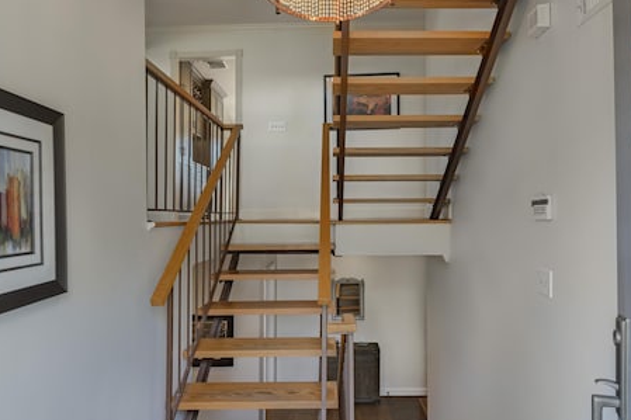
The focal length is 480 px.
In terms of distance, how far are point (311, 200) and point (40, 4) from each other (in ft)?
12.4

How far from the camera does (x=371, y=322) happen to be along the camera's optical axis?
622 centimetres

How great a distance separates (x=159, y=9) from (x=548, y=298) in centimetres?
412

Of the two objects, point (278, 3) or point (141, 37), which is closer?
point (278, 3)

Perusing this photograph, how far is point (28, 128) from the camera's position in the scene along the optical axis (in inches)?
54.2

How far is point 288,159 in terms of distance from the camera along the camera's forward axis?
5.15 meters

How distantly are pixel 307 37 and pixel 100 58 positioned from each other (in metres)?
3.60

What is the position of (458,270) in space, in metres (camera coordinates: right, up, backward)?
(1.04, -0.44, -3.51)

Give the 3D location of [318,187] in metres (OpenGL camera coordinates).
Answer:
(0.03, 0.23, -5.11)

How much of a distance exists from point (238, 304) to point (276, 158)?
94.3 inches

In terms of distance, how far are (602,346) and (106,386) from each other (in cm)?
183

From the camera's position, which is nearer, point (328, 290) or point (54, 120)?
point (54, 120)

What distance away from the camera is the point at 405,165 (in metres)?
5.19

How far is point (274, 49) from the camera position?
5.17m

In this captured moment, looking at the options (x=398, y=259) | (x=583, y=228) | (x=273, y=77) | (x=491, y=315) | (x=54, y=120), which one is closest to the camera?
(x=54, y=120)

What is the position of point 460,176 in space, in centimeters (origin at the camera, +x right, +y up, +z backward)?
(101, 23, -338)

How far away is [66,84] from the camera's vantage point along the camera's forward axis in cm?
163

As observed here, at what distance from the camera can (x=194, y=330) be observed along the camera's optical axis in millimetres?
3114

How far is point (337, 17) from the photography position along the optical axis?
5.42 feet

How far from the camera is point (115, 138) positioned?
200 centimetres

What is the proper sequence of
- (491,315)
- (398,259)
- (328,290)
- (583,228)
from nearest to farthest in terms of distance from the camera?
(583,228)
(328,290)
(491,315)
(398,259)

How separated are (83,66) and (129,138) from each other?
0.45m

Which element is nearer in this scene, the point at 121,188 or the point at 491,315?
the point at 121,188
